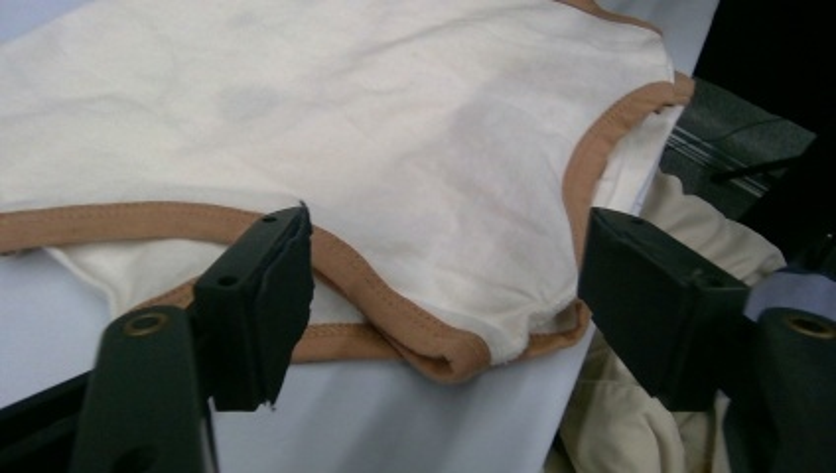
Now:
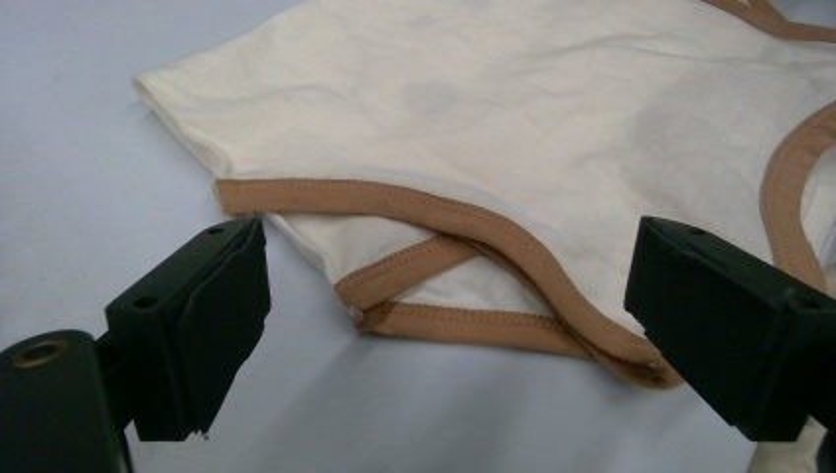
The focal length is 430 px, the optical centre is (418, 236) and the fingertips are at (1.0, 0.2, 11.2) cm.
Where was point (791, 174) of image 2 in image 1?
[590, 162]
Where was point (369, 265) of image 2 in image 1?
[161, 295]
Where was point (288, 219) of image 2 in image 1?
[70, 252]
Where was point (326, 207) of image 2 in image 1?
[116, 235]
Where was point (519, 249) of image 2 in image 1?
[321, 254]
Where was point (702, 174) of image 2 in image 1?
[514, 162]
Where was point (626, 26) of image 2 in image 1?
[454, 17]
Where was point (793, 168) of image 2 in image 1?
[593, 156]
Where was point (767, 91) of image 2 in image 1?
[579, 79]
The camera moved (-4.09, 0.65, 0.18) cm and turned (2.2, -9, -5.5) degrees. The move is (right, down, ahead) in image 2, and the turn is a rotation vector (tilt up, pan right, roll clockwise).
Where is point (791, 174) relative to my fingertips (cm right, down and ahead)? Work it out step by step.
Match in image 1: (590, 162)
Lens distortion: small
Without the rotation = (590, 162) rotated by (-2.2, 9, 5.5) degrees = (679, 195)
Shift in x = 679 - 791 = -112 px
Pixels from centre = 679 - 418 = 261 px
Depth = (focal length × move right - pixels from centre × move ahead) / shift = (430 × (-4.09) - 261 × 0.18) / (-112) = (-1758.7 - 46.98) / (-112) = -1805.68 / (-112) = 16.1 cm
Right of the camera ≈ 14.1 cm
Down from the camera ≈ -2.4 cm
Offset = (right, down, depth) - fingertips = (14.1, -2.4, 16.1) - (1.0, 0.2, 11.2) = (13.1, -2.6, 4.9) cm
Between the fingers? no
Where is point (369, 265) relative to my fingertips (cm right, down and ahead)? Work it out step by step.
Match in image 1: (161, 295)
Lens distortion: small
Without the rotation = (161, 295) rotated by (-2.2, 9, 5.5) degrees = (240, 287)
Shift in x = 240 - 369 = -129 px
Pixels from centre = 240 - 418 = -178 px
Depth = (focal length × move right - pixels from centre × move ahead) / shift = (430 × (-4.09) - (-178) × 0.18) / (-129) = (-1758.7 - (-32.04)) / (-129) = -1726.66 / (-129) = 13.4 cm
Right of the camera = (x - centre x) × depth / focal length = (369 - 418) × 13.4 / 430 = -1.5 cm
Down from the camera = (y - centre y) × depth / focal length = (265 - 236) × 13.4 / 430 = 0.9 cm
Offset = (right, down, depth) - fingertips = (-1.5, 0.9, 13.4) - (1.0, 0.2, 11.2) = (-2.5, 0.7, 2.2) cm
Between the fingers? no
